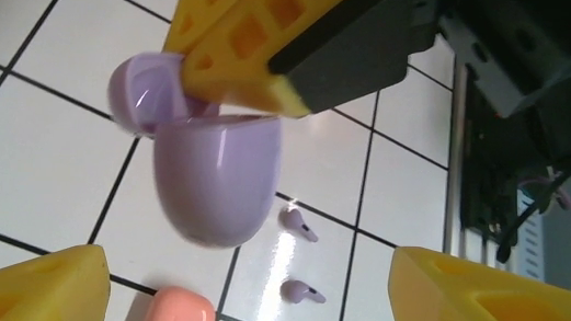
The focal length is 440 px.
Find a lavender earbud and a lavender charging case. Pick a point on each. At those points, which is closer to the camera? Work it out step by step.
Lavender earbud: pixel (293, 289), depth ~ 32.7 cm
Lavender charging case: pixel (215, 161), depth ~ 9.1 cm
Compare the depths: 9.1 < 32.7
Answer: lavender charging case
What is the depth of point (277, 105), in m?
0.114
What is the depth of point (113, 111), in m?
0.100
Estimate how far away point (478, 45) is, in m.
0.117
